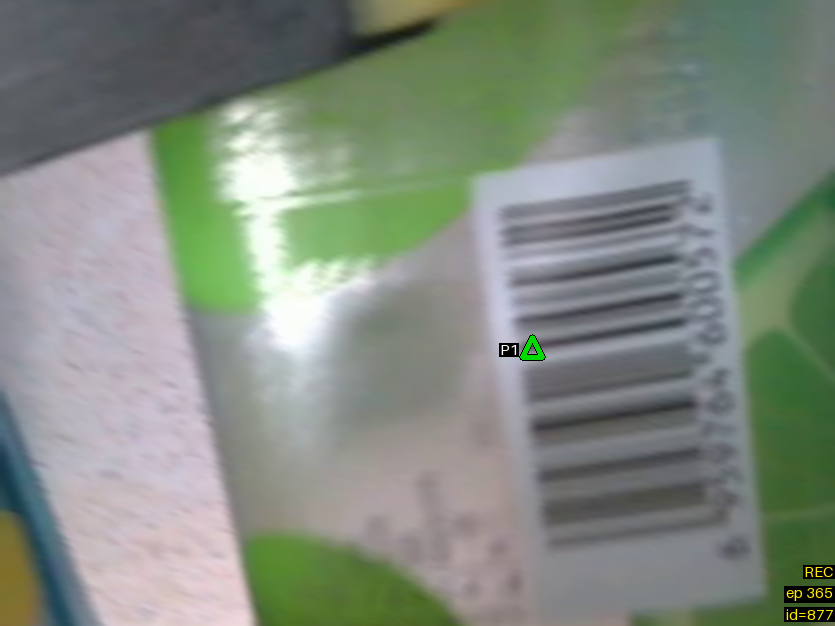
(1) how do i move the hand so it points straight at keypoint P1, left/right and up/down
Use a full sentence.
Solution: Along its own axes, the gripper should go toward keypoint P1 by 4 millimeters to the right and 33 millimeters up.
